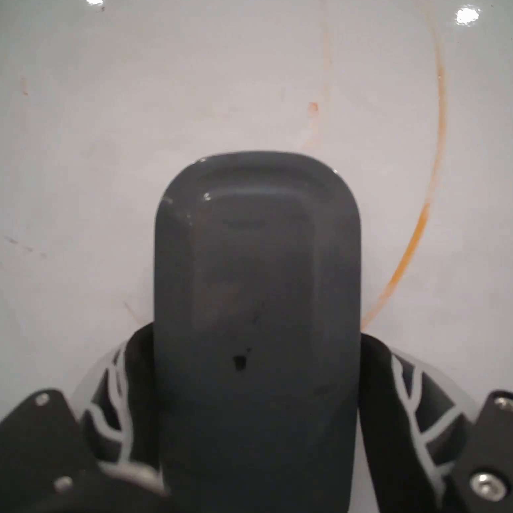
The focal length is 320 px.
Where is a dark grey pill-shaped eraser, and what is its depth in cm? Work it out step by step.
Position in the image: (255, 230)
Edges: (154, 350), (359, 352)
Size in the image = sqrt((359 - 154)**2 + (352 - 350)**2) = 205 px
Real size ~ 6.0 cm
Depth = focal length * real size / size in the image = 320 * 6.0 / 205 = 9.4 cm
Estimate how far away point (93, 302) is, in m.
0.109
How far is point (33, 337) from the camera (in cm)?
11.0
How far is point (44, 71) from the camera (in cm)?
10.7
